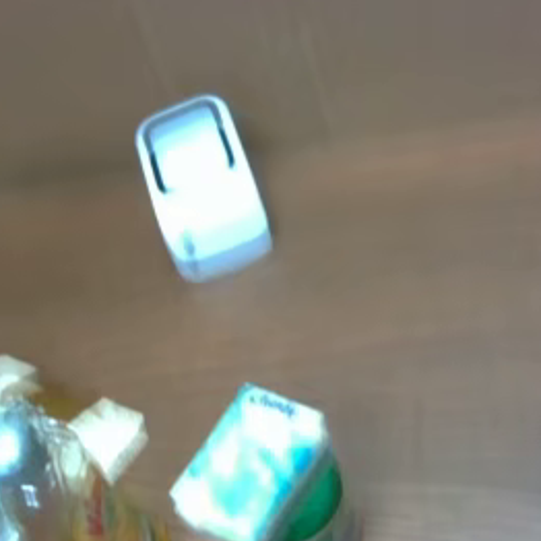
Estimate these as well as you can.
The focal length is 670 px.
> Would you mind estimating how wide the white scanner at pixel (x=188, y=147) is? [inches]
About 3.4 in
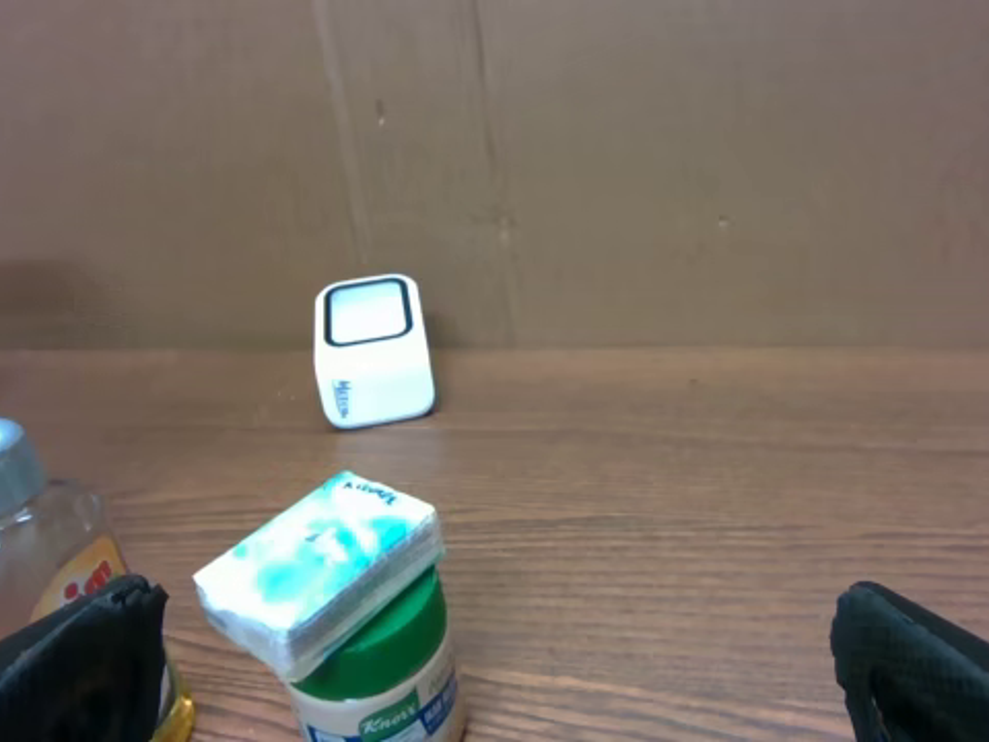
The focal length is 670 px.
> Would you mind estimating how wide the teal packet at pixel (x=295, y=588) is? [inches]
About 2.9 in
